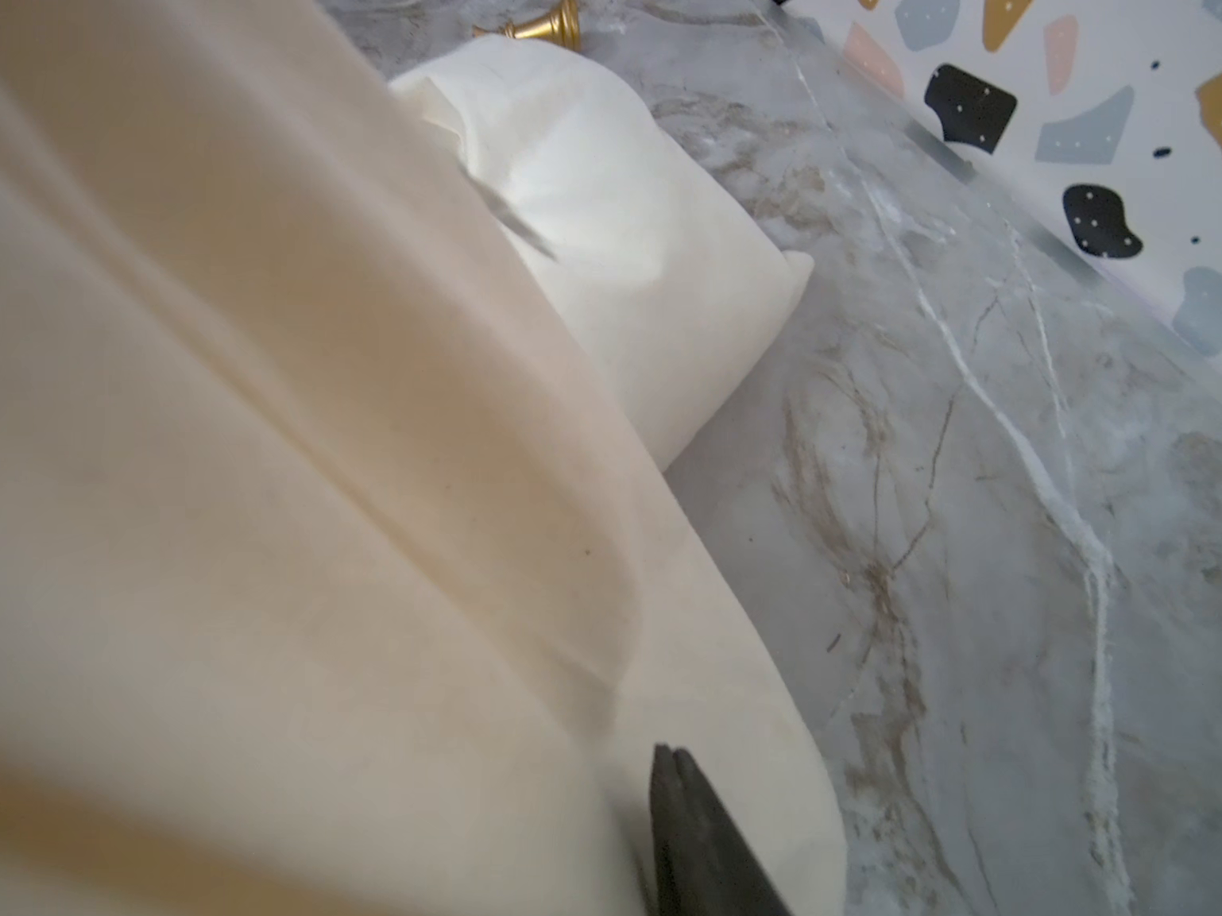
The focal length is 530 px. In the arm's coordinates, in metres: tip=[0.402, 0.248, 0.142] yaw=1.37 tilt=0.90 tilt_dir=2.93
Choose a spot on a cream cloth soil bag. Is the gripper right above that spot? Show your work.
Cream cloth soil bag: pixel (668, 283)
Where the gripper would land: (577, 758)
Gap right in the image ~ 0.029 m
Gap up in the image ~ 0.138 m
Image right, in the arm's axes = (cos(yaw), sin(yaw)) = (cos(1.37), sin(1.37)) = (0.199, 0.980)
Image up, in the arm's axes = (-sin(yaw), cos(yaw)) = (-0.980, 0.199)
Move = gap right * image right + gap up * image up = 0.029 * (0.199, 0.980) + 0.138 * (-0.980, 0.199) = (-0.129, 0.056) m
Goal = tip + move = (0.402, 0.248) + (-0.129, 0.056) = (0.273, 0.304) m
Length of the move = sqrt((-0.129)**2 + 0.056**2) = 0.141 m
Lined up (within 0.02 m)? 0.141 >= 0.02, so no
